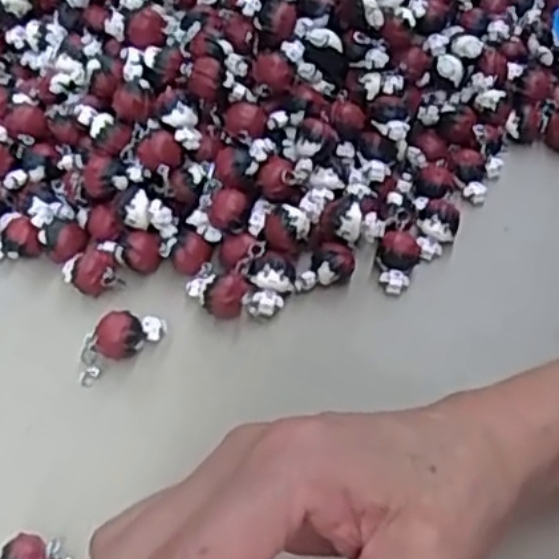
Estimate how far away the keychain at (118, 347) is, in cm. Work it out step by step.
Edges: (80, 378), (165, 325)
Physical size ≈ 4.3 cm
Size in the image = √((165 − 80)² + (378 − 325)²) = 100 px
Focal length ≈ 830 px
Distance = focal length × physical size / size in the image = 830 × 4.3 / 100 = 35.7 cm
